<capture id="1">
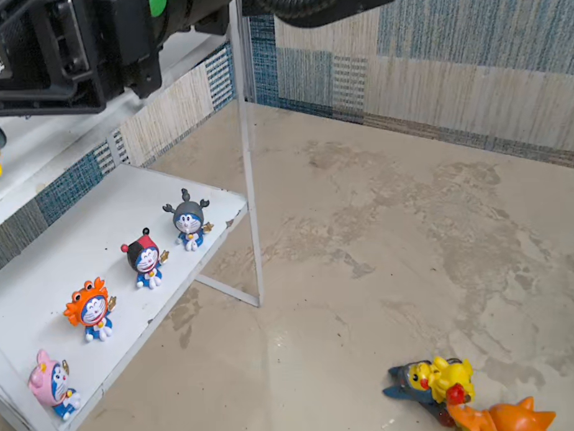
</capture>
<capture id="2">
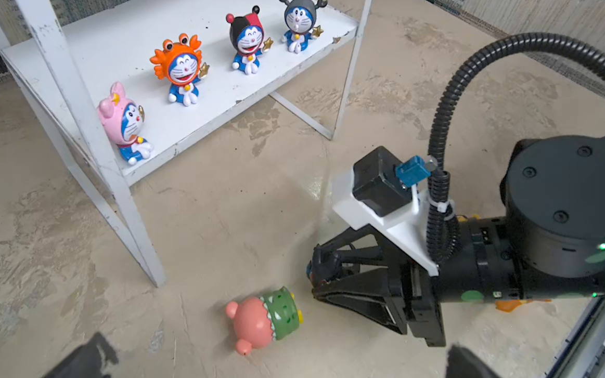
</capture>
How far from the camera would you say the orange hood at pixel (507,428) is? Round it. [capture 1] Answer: 43 centimeters
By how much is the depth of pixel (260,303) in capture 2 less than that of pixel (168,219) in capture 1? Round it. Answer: 11 centimeters
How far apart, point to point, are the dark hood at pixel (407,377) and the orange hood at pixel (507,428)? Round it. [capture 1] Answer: 8 centimeters
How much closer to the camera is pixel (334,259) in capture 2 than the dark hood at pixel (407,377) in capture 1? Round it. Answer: 14 centimeters
